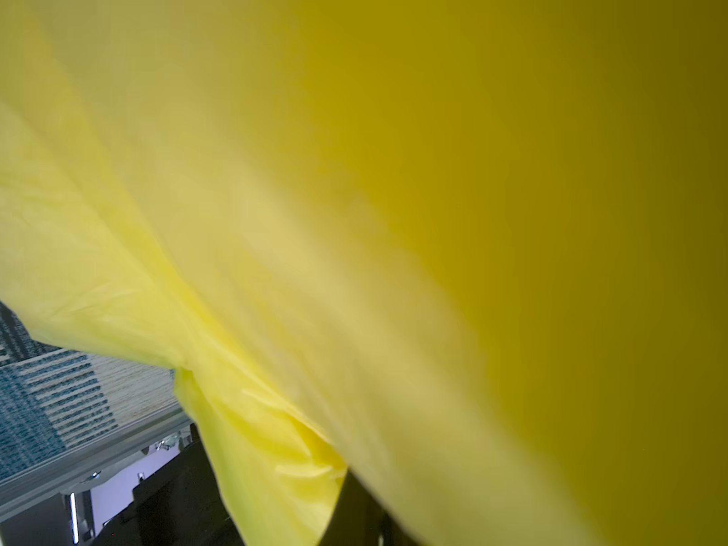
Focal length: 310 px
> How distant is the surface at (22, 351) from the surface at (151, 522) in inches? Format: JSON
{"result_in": 13.5}
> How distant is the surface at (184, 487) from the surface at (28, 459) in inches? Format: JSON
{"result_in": 17.1}
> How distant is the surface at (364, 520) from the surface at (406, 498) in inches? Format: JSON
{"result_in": 0.4}
